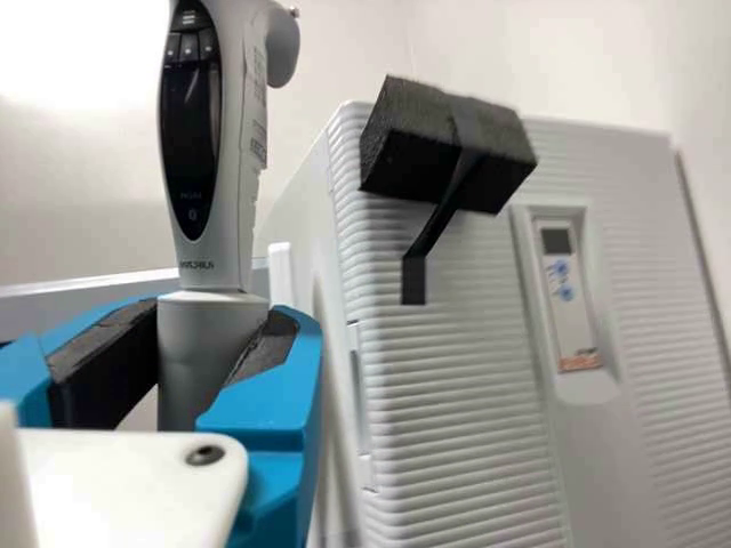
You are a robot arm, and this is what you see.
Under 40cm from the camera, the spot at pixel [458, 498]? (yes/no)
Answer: Yes
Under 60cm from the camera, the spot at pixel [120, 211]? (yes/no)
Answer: No
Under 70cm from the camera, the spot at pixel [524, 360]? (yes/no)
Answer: Yes
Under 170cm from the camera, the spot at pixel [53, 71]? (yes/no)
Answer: Yes
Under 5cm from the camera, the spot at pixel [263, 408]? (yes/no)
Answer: No
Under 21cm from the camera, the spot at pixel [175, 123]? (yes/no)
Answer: Yes
